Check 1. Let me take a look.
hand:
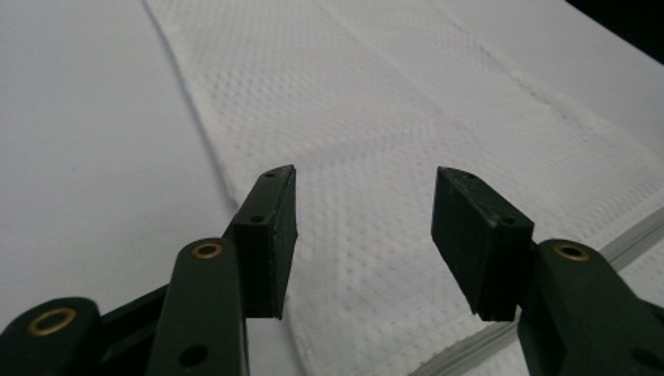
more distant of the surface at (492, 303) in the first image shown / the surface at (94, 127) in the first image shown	the surface at (94, 127) in the first image shown
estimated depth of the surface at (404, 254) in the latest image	16.9 centimeters
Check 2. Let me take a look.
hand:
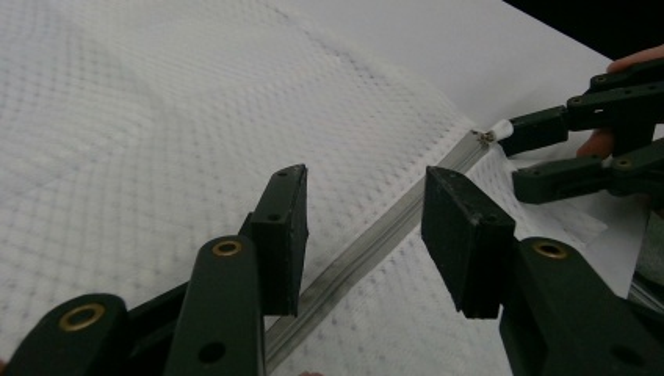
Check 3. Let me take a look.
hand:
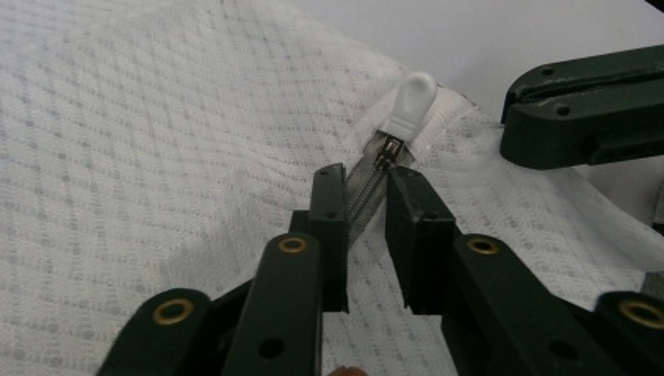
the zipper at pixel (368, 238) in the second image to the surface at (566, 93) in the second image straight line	25.5 centimeters
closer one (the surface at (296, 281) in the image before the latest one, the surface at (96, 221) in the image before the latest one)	the surface at (296, 281) in the image before the latest one
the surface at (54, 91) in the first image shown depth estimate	18.6 centimeters
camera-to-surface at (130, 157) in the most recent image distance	11.6 centimeters
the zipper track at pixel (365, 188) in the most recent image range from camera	10.8 centimeters
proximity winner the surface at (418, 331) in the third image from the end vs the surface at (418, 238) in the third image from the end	the surface at (418, 331) in the third image from the end
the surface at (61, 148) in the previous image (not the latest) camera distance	15.8 centimeters
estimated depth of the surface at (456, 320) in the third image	6.8 centimeters
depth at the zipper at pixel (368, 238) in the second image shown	16.4 centimeters
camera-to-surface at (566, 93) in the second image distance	29.7 centimeters
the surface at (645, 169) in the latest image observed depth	17.5 centimeters
